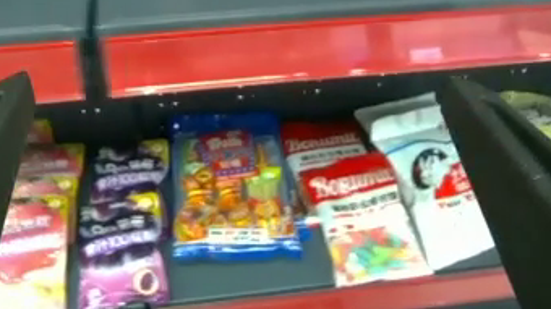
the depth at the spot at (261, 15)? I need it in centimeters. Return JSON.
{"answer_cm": 34.5}
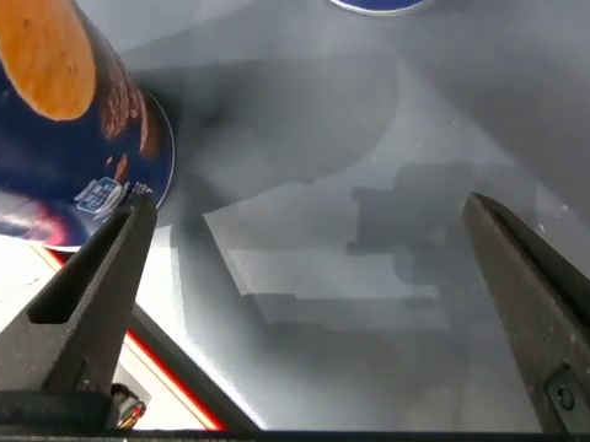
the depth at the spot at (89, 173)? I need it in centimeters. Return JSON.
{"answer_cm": 9.9}
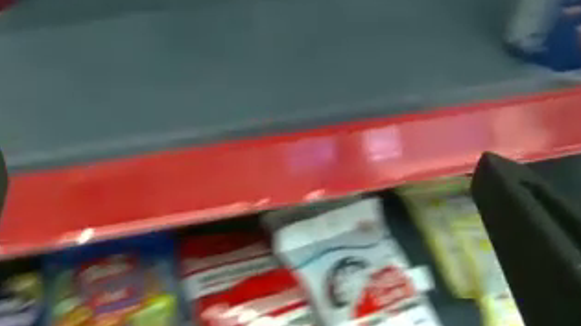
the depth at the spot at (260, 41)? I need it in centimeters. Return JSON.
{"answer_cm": 39.7}
